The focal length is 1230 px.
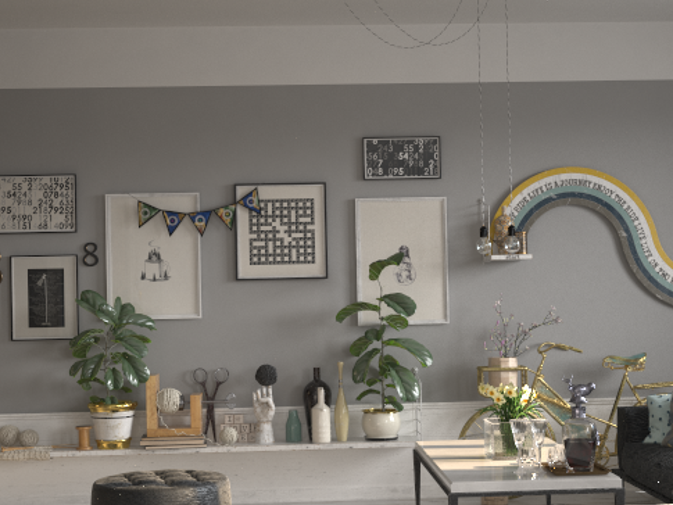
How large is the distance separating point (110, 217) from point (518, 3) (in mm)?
2820

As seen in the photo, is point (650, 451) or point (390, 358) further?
point (390, 358)

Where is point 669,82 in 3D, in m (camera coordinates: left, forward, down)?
(-2.14, 7.88, -1.09)

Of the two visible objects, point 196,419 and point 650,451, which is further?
point 196,419

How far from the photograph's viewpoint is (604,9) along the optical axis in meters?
7.50

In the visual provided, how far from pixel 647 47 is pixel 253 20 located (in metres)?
2.53

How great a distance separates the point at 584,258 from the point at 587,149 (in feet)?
2.30

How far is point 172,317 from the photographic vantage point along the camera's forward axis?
7.67 metres

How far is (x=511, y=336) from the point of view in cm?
778

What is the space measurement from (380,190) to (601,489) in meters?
3.16

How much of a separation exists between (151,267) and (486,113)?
2329 millimetres

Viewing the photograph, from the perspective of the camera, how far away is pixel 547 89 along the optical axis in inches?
309

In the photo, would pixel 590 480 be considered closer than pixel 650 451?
Yes

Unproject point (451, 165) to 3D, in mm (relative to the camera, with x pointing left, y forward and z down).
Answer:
(-732, 7801, -551)

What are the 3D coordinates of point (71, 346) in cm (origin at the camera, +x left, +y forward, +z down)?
(159, 737, 56)

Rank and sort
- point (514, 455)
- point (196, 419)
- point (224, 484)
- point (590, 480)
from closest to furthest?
point (590, 480)
point (514, 455)
point (224, 484)
point (196, 419)

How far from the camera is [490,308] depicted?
7783 mm

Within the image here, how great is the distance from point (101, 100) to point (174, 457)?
2.28 meters

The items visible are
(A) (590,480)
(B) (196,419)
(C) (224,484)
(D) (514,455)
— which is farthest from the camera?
(B) (196,419)

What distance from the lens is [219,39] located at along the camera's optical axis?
7.77m

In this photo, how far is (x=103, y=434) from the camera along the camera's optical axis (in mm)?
7363

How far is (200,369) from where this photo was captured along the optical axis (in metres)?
7.70

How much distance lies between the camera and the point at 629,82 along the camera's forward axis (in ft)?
25.8
